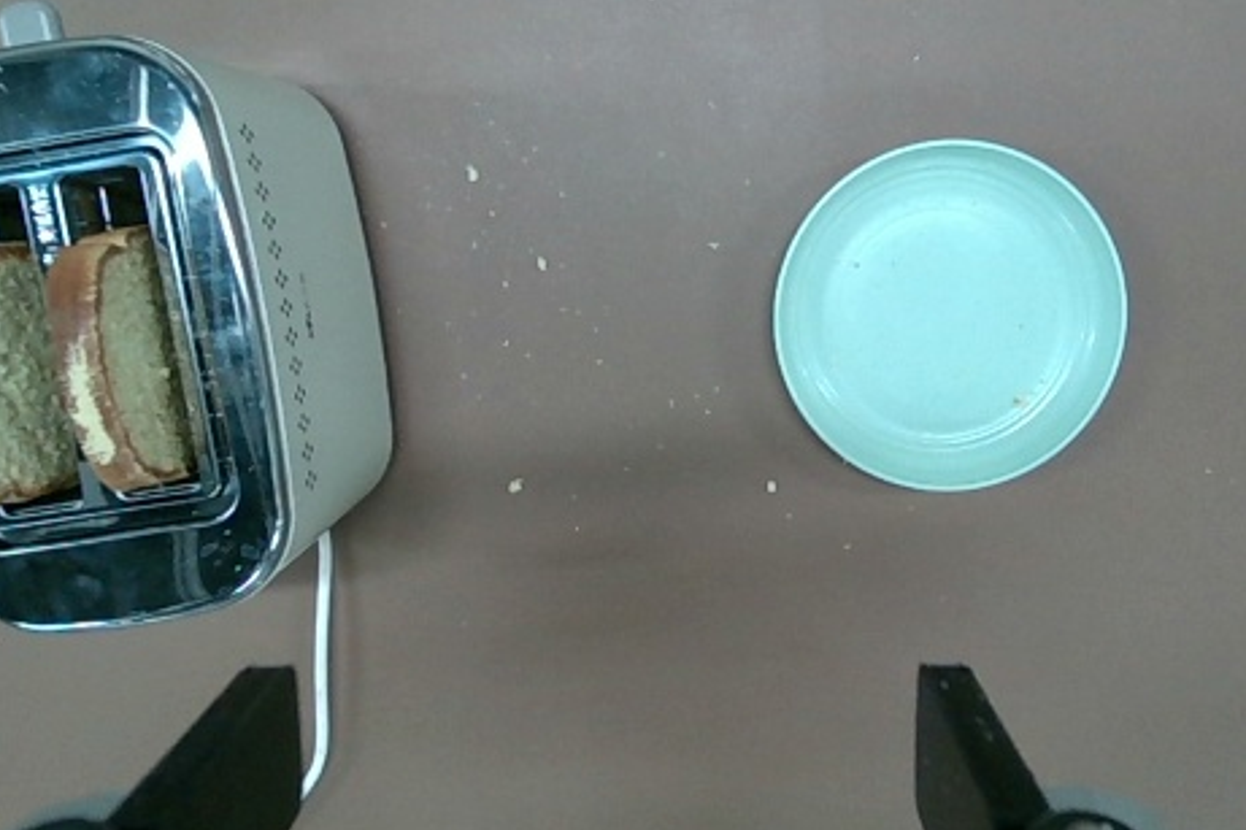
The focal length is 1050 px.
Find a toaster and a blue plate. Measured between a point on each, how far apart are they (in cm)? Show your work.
Toaster: at (47, 141), depth ≈ 42.2 cm
Blue plate: at (952, 304), depth ≈ 59.7 cm
Difference across the image ≈ 41.8 cm
Depth difference = 59.7 - 42.2 = 17.5 cm
Distance = √(difference across the image² + depth difference²) = √(41.8² + 17.5²) = 45.3 cm
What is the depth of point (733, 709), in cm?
62.7
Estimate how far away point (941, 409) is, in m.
0.60
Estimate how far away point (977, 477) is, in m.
0.60
